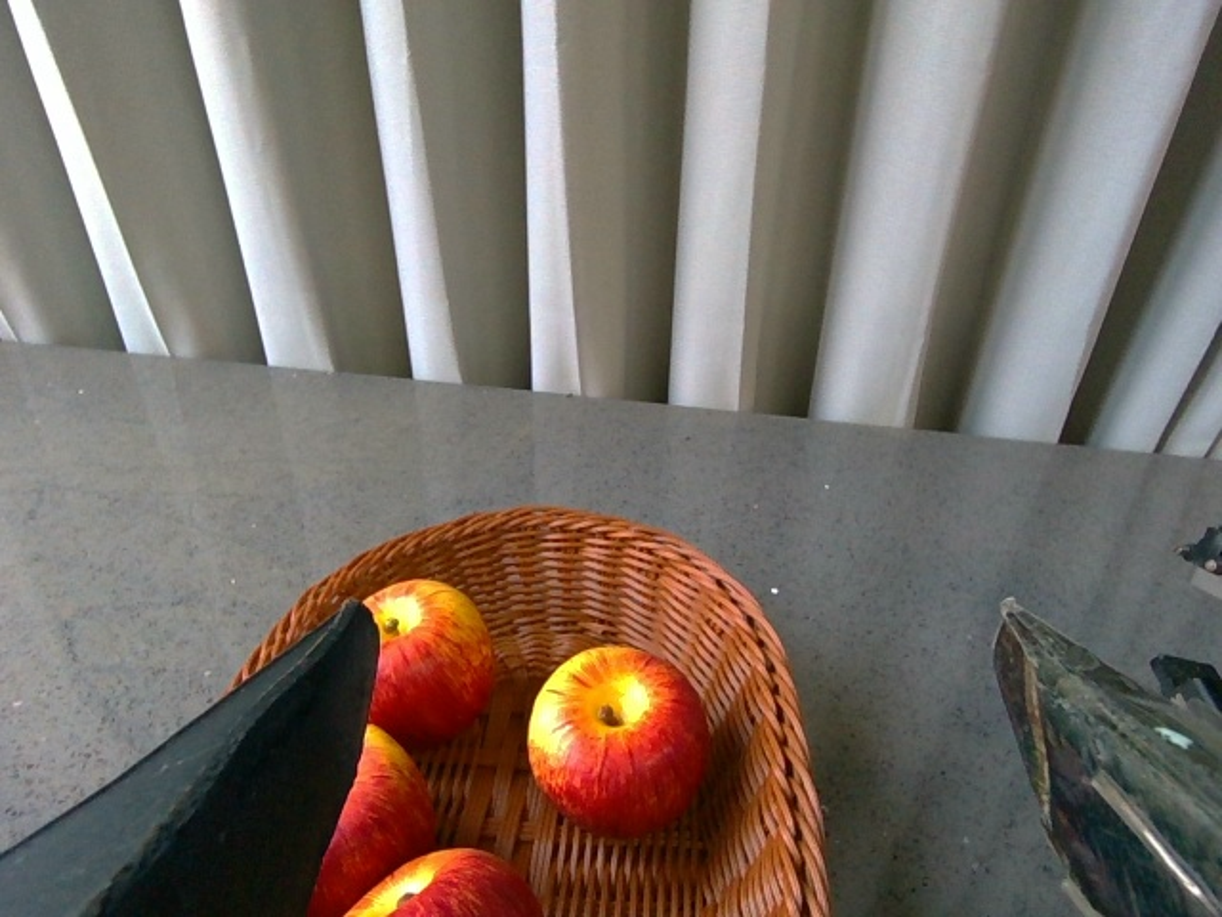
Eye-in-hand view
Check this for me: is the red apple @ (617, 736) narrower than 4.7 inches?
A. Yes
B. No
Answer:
A. Yes
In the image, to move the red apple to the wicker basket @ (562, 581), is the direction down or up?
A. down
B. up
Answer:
B. up
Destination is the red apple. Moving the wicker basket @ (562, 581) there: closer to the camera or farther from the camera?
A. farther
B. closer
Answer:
B. closer
